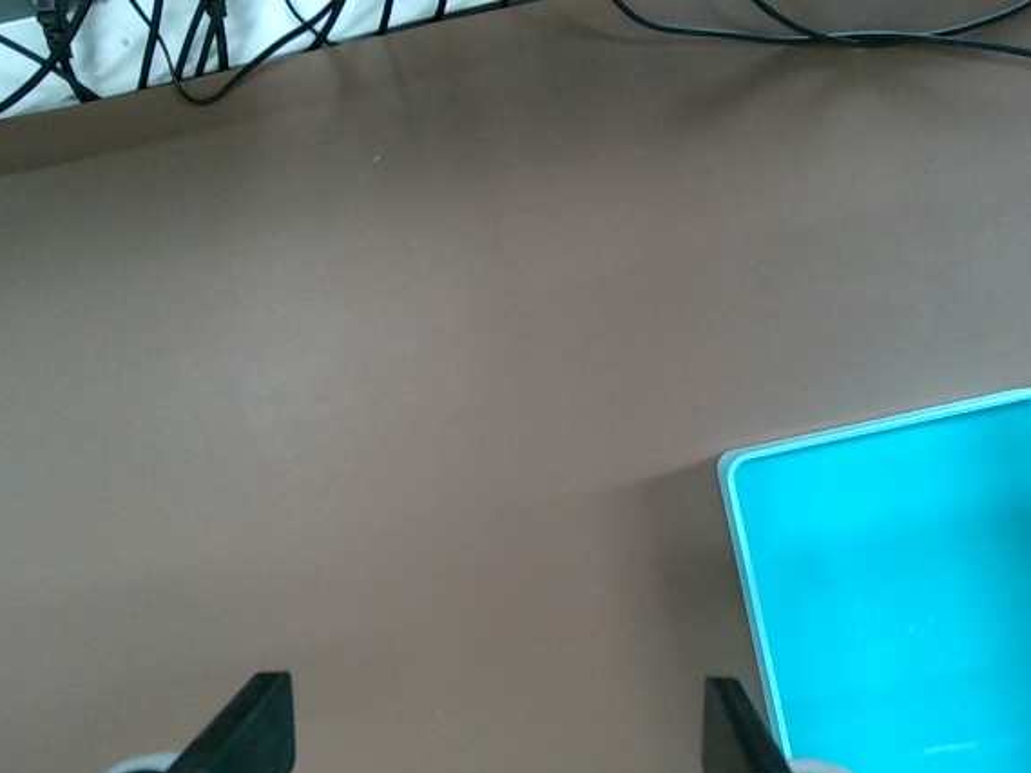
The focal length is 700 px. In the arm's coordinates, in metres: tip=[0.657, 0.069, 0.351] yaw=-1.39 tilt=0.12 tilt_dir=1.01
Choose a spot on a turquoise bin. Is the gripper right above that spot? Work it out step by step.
Turquoise bin: pixel (932, 556)
Spot straight below the gripper: (574, 499)
Gap right in the picture ≈ 0.258 m
Gap up in the picture ≈ -0.042 m
Picture right, in the arm's axes = (cos(yaw), sin(yaw)) = (cos(-1.39), sin(-1.39)) = (0.180, -0.984)
Picture up, in the arm's axes = (-sin(yaw), cos(yaw)) = (0.984, 0.180)
Move = gap right × picture right + gap up × picture up = 0.258 × (0.180, -0.984) + (-0.042) × (0.984, 0.180) = (0.005, -0.261) m
Goal = tip + move = (0.657, 0.069) + (0.005, -0.261) = (0.662, -0.192) m
Distance to move = √(0.005² + (-0.261)²) = 0.261 m
Lined up (within 0.02 m)? 0.261 ≥ 0.02, so no
